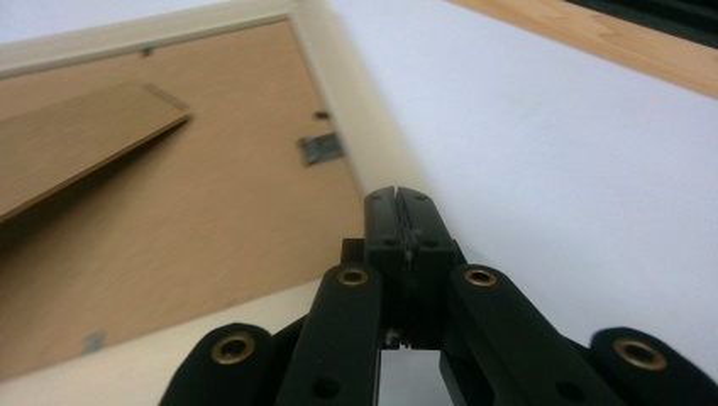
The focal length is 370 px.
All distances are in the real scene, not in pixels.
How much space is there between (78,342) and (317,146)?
0.114 m

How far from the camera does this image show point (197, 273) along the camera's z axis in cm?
12.9

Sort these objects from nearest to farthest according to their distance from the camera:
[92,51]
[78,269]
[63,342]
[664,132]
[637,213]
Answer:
[63,342] < [78,269] < [637,213] < [664,132] < [92,51]

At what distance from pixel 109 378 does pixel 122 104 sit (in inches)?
5.58

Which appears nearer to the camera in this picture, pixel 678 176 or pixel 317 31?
pixel 678 176

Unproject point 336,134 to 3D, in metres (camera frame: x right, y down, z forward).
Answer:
(-0.011, -0.033, 0.177)

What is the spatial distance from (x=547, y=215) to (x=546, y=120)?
0.056 metres

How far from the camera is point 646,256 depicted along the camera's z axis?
5.71 inches

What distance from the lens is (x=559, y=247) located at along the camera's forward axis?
0.148 metres

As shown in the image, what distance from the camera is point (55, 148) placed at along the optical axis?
0.520ft

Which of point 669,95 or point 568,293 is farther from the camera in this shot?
point 669,95

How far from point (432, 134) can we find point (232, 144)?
9.6 centimetres

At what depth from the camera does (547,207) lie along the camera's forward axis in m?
0.158

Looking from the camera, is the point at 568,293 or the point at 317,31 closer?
the point at 568,293

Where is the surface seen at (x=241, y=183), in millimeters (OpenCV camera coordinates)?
(-52, -8, 163)

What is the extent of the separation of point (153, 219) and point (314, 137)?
0.257 feet

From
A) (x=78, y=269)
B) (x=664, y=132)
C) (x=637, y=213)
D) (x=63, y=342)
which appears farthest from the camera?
(x=664, y=132)

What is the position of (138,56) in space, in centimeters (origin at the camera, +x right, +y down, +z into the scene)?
(-13.2, -8.8, 22.0)

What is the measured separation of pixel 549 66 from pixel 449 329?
188 mm

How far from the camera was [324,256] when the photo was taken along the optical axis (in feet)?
0.440

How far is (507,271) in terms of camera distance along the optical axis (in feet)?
0.469

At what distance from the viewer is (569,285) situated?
14.0cm

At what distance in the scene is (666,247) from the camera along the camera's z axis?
0.147m
